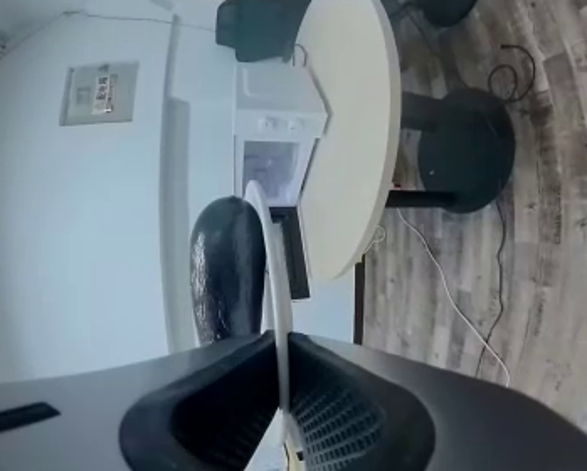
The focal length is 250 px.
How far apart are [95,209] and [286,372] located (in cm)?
181.2

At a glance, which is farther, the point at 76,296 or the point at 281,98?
the point at 76,296

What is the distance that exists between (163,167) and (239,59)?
922 millimetres

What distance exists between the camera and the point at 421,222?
1351 millimetres

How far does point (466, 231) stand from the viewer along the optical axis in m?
1.055

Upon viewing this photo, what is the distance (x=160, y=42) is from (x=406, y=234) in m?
2.110

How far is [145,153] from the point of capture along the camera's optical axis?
1421 millimetres

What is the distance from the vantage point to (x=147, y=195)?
1.451 metres

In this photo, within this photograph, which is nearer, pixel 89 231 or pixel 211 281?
pixel 211 281

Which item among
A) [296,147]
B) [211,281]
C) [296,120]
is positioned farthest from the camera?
[296,147]

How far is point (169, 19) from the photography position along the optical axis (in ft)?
4.385

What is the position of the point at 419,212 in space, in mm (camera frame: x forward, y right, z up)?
(1357, 717, 120)

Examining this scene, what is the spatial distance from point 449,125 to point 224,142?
4.609 feet

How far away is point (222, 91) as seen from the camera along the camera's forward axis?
1.563 metres

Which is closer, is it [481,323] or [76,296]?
[481,323]

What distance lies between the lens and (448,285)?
117.9 centimetres

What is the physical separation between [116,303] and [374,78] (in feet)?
6.061

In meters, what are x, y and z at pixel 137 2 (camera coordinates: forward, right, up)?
(1.170, -1.103, 1.621)

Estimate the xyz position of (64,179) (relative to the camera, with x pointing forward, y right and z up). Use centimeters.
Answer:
(129.7, -151.8, 34.2)

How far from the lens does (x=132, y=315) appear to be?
58.63 inches

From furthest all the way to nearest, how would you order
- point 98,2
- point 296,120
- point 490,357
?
point 98,2
point 490,357
point 296,120

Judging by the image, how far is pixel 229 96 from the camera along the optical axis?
156.7cm

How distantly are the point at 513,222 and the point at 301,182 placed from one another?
2.782ft
